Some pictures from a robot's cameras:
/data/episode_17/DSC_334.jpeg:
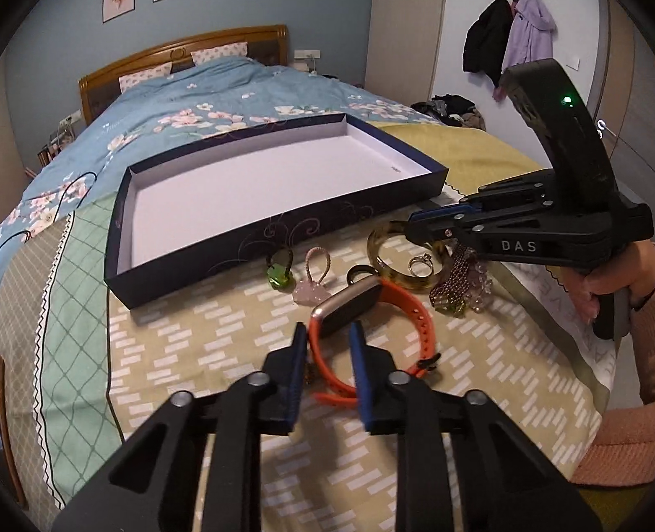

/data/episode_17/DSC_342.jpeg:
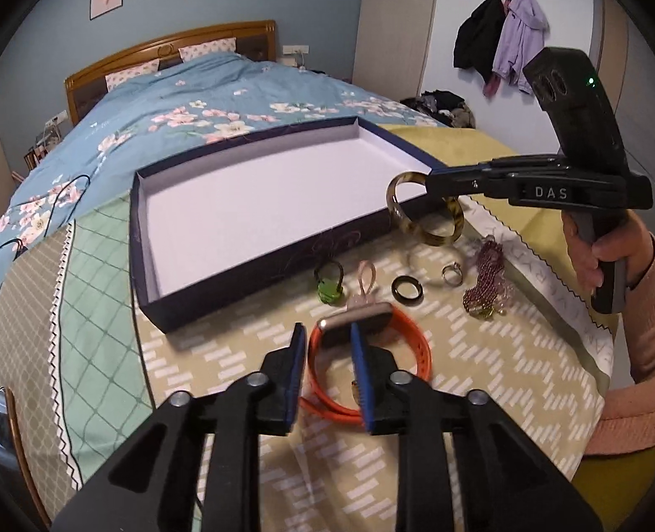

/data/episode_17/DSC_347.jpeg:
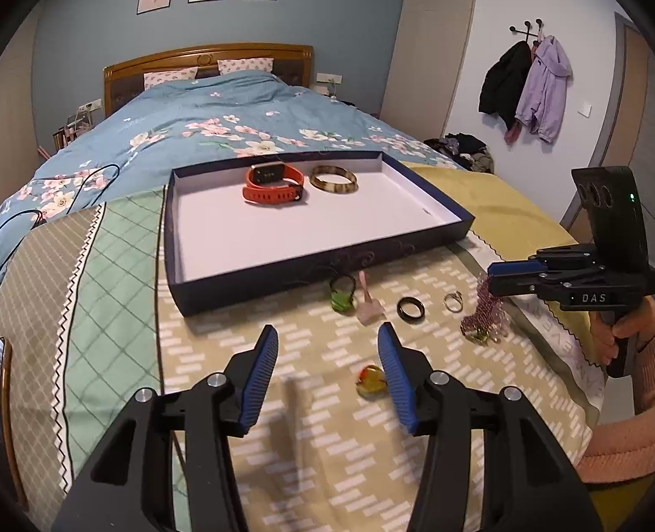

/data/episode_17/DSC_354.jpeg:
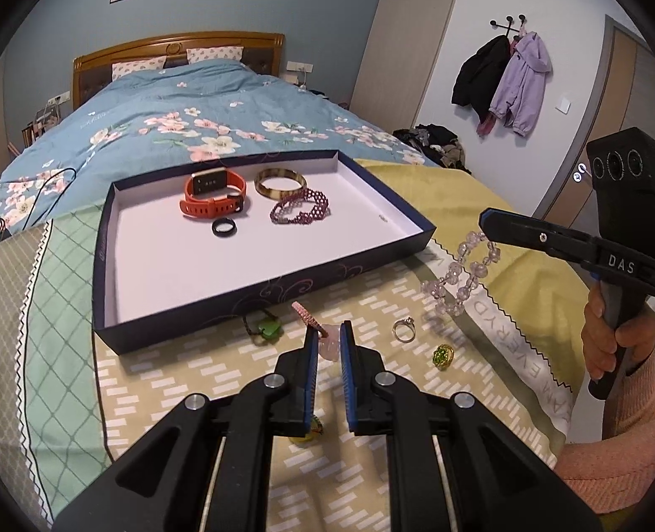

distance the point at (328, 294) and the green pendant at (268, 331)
roughly 2.4 in

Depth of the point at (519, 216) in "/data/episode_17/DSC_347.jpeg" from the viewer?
14.6 in.

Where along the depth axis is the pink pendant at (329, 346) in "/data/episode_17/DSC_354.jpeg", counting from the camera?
5.2 in from the camera.

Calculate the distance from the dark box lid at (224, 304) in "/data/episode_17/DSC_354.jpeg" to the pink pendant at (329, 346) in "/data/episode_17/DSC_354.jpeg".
They're about 2.7 in apart.

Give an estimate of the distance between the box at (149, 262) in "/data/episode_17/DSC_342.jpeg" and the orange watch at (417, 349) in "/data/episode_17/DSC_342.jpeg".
Close to 7.7 in.

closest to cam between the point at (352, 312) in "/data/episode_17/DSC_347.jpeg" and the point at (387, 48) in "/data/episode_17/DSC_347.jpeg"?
The closer one is the point at (352, 312) in "/data/episode_17/DSC_347.jpeg".

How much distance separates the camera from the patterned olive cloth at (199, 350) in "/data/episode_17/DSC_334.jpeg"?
Approximately 5.0 in.

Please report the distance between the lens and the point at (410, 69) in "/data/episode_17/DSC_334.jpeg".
Around 64.5 in.

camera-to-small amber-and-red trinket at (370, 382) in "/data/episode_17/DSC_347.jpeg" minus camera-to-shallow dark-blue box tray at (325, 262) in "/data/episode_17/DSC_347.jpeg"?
Depth difference is -1.9 in.

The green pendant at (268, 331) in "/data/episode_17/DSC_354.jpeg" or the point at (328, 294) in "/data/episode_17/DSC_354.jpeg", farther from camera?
Looks like the point at (328, 294) in "/data/episode_17/DSC_354.jpeg".

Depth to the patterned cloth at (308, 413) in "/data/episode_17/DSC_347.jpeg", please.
About 4.9 in.

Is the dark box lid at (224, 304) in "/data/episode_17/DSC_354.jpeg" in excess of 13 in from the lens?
No.

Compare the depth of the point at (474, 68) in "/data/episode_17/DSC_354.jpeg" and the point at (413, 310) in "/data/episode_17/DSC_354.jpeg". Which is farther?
The point at (474, 68) in "/data/episode_17/DSC_354.jpeg" is more distant.

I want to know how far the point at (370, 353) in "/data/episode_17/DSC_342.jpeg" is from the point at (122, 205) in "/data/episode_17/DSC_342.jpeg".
11.4 in or so.

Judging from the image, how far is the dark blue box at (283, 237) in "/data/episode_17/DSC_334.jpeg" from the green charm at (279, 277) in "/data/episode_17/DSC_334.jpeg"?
Roughly 1.2 in in a straight line.

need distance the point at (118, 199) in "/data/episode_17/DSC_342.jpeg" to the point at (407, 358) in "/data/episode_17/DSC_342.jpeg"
Roughly 12.8 in in a straight line.

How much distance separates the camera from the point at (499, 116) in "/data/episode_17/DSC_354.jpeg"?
The depth is 43.0 in.

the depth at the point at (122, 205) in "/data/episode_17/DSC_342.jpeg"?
The point at (122, 205) in "/data/episode_17/DSC_342.jpeg" sits about 8.4 in away.

